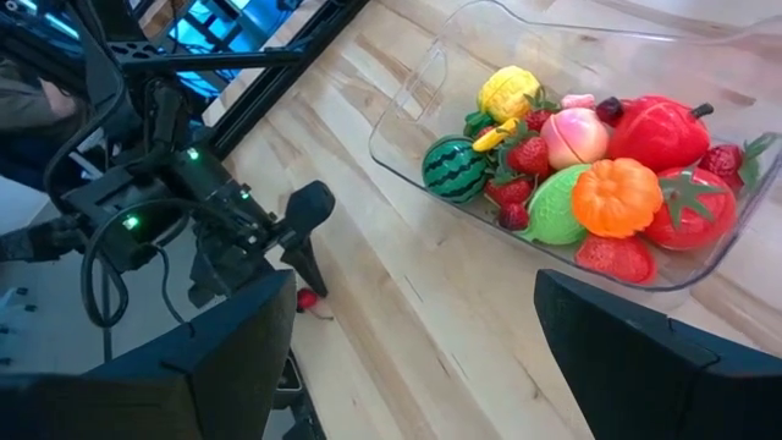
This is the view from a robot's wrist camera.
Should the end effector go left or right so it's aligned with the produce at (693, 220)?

Right.

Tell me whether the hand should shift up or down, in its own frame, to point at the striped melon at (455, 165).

Down.

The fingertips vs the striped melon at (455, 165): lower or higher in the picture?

Lower.

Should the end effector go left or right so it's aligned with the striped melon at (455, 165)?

Right.

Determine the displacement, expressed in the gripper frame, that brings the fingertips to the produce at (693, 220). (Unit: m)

Right 0.177 metres / down 0.031 metres / forward 0.133 metres.

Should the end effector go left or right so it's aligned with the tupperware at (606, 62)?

Right.

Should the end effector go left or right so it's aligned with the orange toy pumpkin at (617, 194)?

Right.

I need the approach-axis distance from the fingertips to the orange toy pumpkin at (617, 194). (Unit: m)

About 0.139 metres.

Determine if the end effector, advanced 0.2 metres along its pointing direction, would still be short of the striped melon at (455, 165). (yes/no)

Yes.

